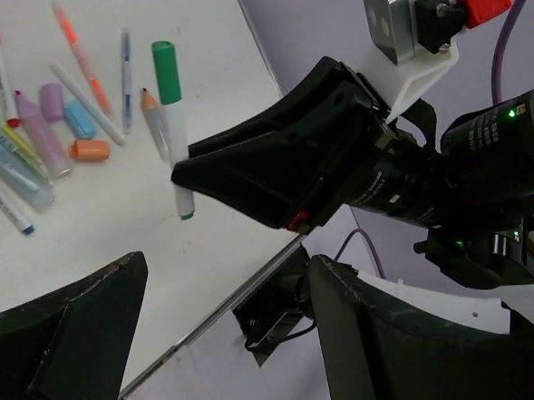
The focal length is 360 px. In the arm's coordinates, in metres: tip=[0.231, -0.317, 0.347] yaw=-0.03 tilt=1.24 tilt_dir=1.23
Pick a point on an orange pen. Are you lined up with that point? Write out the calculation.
Orange pen: pixel (79, 53)
Spot straight below the gripper: (35, 287)
Gap right in the image ≈ 0.008 m
Gap up in the image ≈ 0.291 m
Image right, in the arm's axes = (cos(yaw), sin(yaw)) = (cos(-0.03), sin(-0.03)) = (1.000, -0.030)
Image up, in the arm's axes = (-sin(yaw), cos(yaw)) = (0.030, 1.000)
Move = gap right * image right + gap up * image up = 0.008 * (1.000, -0.030) + 0.291 * (0.030, 1.000) = (0.017, 0.291) m
Target = tip + move = (0.231, -0.317) + (0.017, 0.291) = (0.248, -0.026) m
Length of the move = sqrt(0.017^2 + 0.291^2) = 0.291 m
Lined up (within 0.02 m)? 0.291 >= 0.02, so no
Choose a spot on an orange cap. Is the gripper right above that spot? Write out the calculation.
Orange cap: pixel (83, 150)
Spot straight below the gripper: (35, 287)
Gap right in the image ≈ 0.026 m
Gap up in the image ≈ 0.163 m
Image right, in the arm's axes = (cos(yaw), sin(yaw)) = (cos(-0.03), sin(-0.03)) = (1.000, -0.030)
Image up, in the arm's axes = (-sin(yaw), cos(yaw)) = (0.030, 1.000)
Move = gap right * image right + gap up * image up = 0.026 * (1.000, -0.030) + 0.163 * (0.030, 1.000) = (0.031, 0.162) m
Target = tip + move = (0.231, -0.317) + (0.031, 0.162) = (0.262, -0.155) m
Length of the move = sqrt(0.031^2 + 0.162^2) = 0.165 m
Lined up (within 0.02 m)? 0.165 >= 0.02, so no
